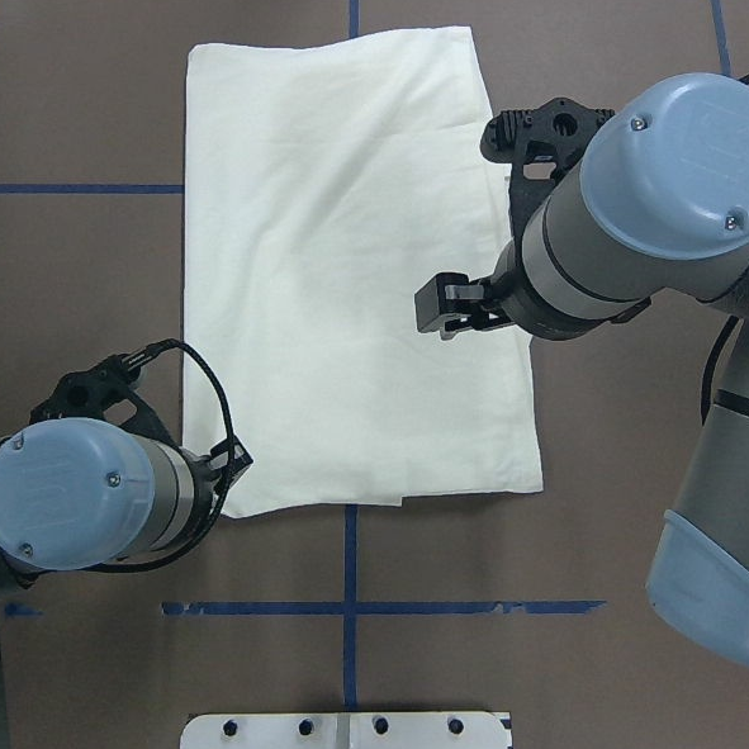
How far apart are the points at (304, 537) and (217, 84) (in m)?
0.468
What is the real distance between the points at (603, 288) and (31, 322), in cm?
60.4
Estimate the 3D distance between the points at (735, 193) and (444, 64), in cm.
62.7
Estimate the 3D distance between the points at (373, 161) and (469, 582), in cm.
41.7
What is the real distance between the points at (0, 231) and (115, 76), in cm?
20.3
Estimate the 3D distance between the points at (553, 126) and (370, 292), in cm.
35.8
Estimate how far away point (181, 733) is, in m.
0.712
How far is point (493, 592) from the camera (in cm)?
76.3
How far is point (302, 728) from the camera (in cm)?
70.8
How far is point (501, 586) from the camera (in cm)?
76.3
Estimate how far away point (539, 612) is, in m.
0.759
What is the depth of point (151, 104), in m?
0.934
